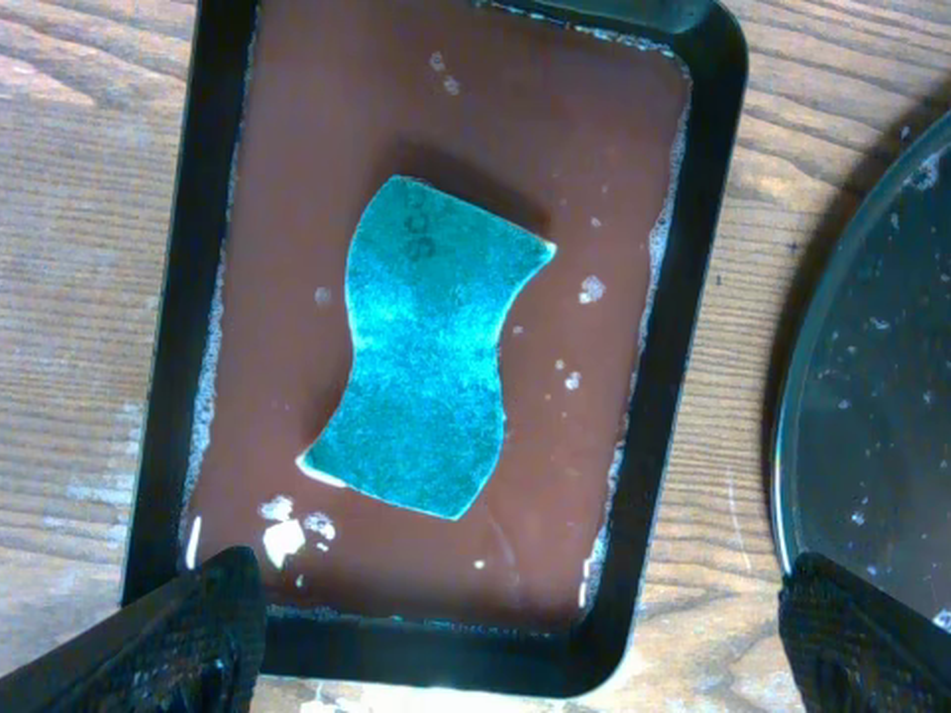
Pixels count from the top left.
fingers-to-small dark-red tray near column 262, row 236 vertical offset, gripper frame = 5 mm up
the small dark-red tray L/R of the fingertips = left
end effector tip to the teal sponge distance = 153 mm
forward distance from fingertips along the gripper's axis to the small dark-red tray = 172 mm
